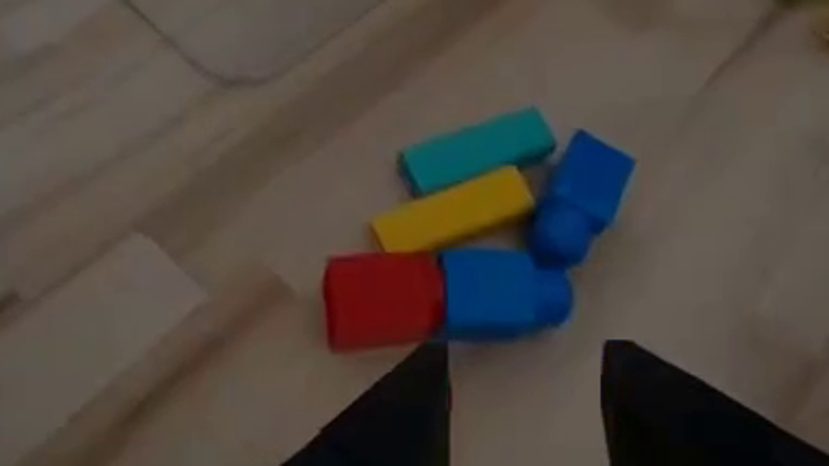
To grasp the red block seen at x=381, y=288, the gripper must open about 4.6 centimeters.
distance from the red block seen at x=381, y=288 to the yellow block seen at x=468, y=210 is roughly 6.1 centimeters
